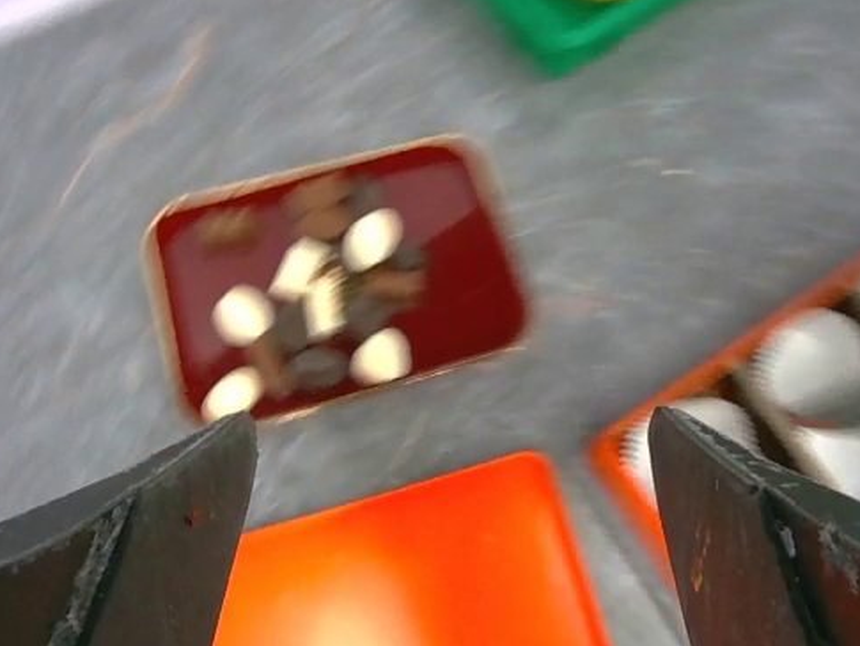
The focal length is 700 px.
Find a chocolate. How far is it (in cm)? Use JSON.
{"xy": [320, 366], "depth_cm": 44.8}
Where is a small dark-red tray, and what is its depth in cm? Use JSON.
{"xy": [438, 183], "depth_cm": 50.8}
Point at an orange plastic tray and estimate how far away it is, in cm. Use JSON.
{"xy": [415, 623], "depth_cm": 43.0}
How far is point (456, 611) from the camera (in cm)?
43.3
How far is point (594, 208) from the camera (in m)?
0.516
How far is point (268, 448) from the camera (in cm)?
45.3
